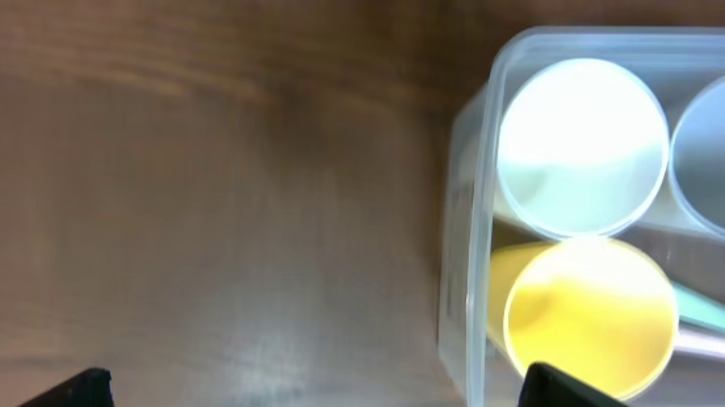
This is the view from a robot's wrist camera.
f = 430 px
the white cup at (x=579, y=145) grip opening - 7.3 cm
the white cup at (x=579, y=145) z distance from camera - 19.0 cm
